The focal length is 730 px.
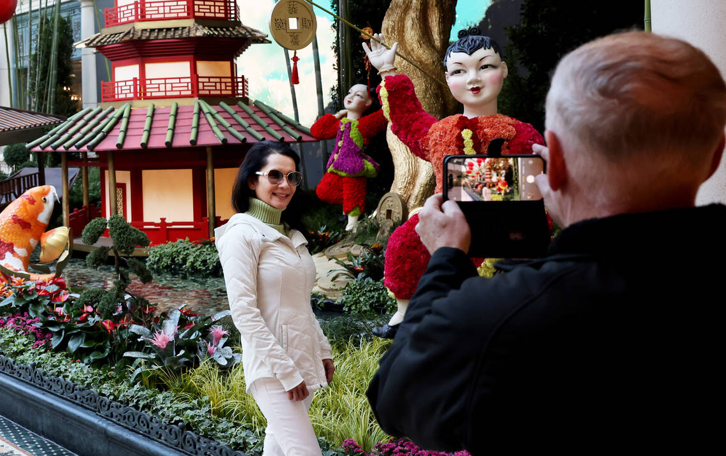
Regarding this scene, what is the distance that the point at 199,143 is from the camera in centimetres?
1008

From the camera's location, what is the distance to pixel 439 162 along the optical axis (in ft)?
13.0

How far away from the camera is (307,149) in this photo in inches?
518

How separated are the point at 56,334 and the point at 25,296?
3.19 ft

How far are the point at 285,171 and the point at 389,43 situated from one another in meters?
6.18

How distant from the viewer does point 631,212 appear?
0.99 meters

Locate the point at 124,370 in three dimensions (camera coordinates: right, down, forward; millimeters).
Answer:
(-1419, 845, 4327)

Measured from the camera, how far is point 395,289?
4275 millimetres

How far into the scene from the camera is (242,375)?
4093mm

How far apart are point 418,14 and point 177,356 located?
5784 mm

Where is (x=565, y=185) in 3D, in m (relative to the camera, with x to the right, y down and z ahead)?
(0.29, -0.06, 1.05)

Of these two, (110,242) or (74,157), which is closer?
(110,242)

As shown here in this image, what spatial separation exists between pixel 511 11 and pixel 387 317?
18.2ft

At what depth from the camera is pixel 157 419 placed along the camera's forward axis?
3.58 meters

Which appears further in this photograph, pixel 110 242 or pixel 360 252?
pixel 110 242

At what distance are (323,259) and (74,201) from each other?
24.9 ft

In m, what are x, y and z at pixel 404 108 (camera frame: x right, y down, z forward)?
(0.25, -0.71, 4.34)

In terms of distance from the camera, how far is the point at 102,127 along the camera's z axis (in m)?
10.7

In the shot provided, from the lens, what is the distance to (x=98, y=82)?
17.2 metres

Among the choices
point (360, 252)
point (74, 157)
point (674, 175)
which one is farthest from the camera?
point (74, 157)

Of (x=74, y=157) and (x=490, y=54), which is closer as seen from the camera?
(x=490, y=54)

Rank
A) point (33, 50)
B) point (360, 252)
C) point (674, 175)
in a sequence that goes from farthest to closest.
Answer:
point (33, 50), point (360, 252), point (674, 175)

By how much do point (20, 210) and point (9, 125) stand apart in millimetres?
5800
